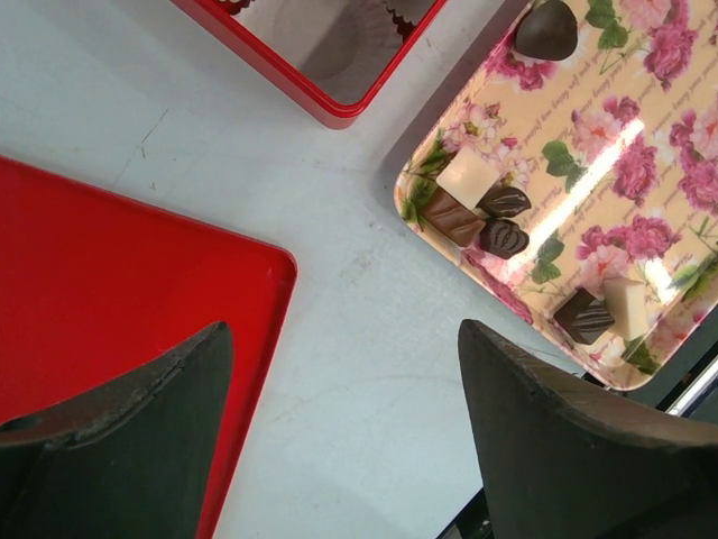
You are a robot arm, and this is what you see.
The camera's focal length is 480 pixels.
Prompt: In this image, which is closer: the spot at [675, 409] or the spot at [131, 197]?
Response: spot at [131, 197]

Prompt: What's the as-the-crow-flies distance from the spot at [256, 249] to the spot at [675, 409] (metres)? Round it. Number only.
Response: 0.31

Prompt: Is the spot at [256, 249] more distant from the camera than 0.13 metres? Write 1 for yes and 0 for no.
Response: 1

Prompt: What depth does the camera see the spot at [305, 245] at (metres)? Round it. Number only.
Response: 0.29

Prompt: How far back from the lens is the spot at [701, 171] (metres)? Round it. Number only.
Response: 0.31

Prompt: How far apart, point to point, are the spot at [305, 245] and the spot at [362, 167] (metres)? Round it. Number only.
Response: 0.06

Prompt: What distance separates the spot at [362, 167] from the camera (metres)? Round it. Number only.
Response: 0.29

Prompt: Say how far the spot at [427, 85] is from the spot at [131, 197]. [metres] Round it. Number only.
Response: 0.19

